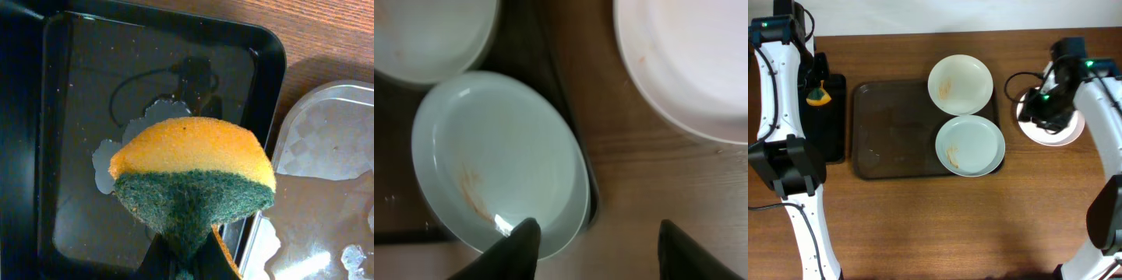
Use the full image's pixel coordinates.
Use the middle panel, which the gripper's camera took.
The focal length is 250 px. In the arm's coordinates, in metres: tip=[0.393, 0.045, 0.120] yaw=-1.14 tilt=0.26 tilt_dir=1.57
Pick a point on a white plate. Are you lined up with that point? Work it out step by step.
White plate: at (732, 62)
Where the gripper would land: (634, 133)
Offset right in the picture ≈ 0.066 m
Offset up in the picture ≈ 0.059 m
Picture right, in the arm's axes = (cos(yaw), sin(yaw)) = (cos(-1.14), sin(-1.14)) = (0.418, -0.909)
Picture up, in the arm's axes = (-sin(yaw), cos(yaw)) = (0.909, 0.418)
Move = offset right × picture right + offset up × picture up = 0.066 × (0.418, -0.909) + 0.059 × (0.909, 0.418) = (0.081, -0.035) m
New position = tip + move = (0.393, 0.045) + (0.081, -0.035) = (0.474, 0.010) m
Length of the move = √(0.081² + (-0.035)²) = 0.088 m
Lined up (within 0.02 m)? 0.088 ≥ 0.02, so no
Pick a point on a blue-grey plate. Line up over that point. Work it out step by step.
Blue-grey plate: at (498, 159)
Where the gripper would land: (634, 133)
Offset right in the picture ≈ -0.135 m
Offset up in the picture ≈ -0.038 m
Picture right, in the arm's axes = (cos(yaw), sin(yaw)) = (cos(-1.14), sin(-1.14)) = (0.418, -0.909)
Picture up, in the arm's axes = (-sin(yaw), cos(yaw)) = (0.909, 0.418)
Move = offset right × picture right + offset up × picture up = -0.135 × (0.418, -0.909) + (-0.038) × (0.909, 0.418) = (-0.091, 0.107) m
New position = tip + move = (0.393, 0.045) + (-0.091, 0.107) = (0.302, 0.152) m
Length of the move = √((-0.091)² + 0.107²) = 0.140 m
Already lined up (within 0.02 m)? 0.140 ≥ 0.02, so no
